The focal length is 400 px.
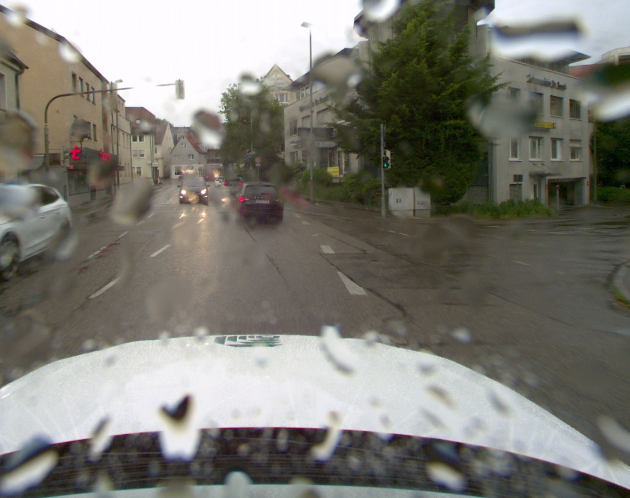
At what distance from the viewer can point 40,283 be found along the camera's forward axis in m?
5.73

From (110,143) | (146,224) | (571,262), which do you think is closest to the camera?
(571,262)

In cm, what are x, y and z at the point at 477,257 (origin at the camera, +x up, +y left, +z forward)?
(-9, -336, 963)

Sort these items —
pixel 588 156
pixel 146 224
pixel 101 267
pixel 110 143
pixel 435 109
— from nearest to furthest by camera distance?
1. pixel 101 267
2. pixel 146 224
3. pixel 435 109
4. pixel 110 143
5. pixel 588 156

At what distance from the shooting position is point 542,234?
54.2 feet

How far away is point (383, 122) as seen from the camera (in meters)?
20.3

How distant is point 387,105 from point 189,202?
12.6 meters

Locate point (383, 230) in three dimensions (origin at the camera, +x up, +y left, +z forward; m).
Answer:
(0.64, -2.06, 13.73)

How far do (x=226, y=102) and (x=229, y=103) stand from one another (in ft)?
9.22

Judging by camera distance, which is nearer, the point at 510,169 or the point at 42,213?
the point at 42,213

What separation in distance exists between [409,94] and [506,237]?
9354 mm

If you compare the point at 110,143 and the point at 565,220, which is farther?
the point at 110,143

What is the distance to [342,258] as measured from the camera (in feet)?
27.8

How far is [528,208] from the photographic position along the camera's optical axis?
27134 millimetres

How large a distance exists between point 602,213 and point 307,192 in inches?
820

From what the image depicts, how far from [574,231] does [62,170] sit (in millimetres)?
24912

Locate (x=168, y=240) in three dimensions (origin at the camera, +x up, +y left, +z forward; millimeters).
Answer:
(196, 3768, 9890)

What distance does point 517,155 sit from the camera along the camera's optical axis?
30.1 metres

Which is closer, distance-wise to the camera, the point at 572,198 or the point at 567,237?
the point at 567,237

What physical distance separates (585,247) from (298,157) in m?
26.3

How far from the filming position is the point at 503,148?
1102 inches

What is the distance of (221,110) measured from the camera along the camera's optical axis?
48.7 metres

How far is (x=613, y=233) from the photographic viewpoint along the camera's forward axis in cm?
1905
